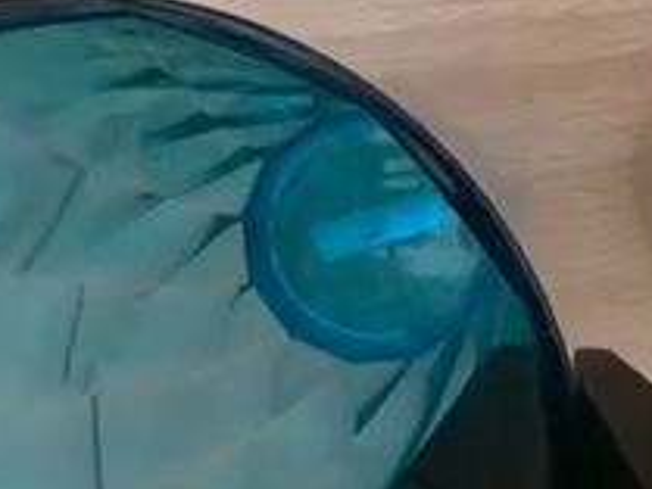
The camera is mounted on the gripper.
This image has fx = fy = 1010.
> Pick the nearer of point (170,372) and point (503,446). Answer in a sentence.
For point (170,372) versus point (503,446), closer to the camera is point (503,446).
> Work out how far point (485,443) is from the camera's viewpoint. Answer in a sentence.
The camera is separated from point (485,443) by 8.0 centimeters.
> Let me know whether point (88,244) is farther from the camera than 7 centimeters.
yes
> From the camera, how far is point (163,341)? Answer in a sentence.
The distance from the camera to point (163,341) comes out to 14.7 centimeters.
